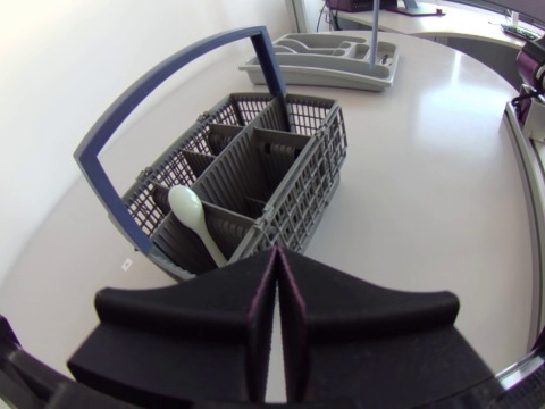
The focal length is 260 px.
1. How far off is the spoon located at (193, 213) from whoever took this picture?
0.197 m
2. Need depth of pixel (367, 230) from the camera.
0.279 m
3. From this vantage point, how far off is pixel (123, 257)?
0.332 m
